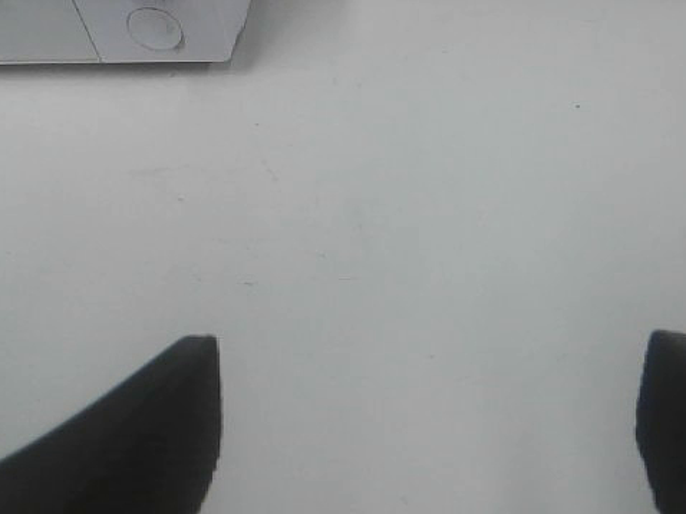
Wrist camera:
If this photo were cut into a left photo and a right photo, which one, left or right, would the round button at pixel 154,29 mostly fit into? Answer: left
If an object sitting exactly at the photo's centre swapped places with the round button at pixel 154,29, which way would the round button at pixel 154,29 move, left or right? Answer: right
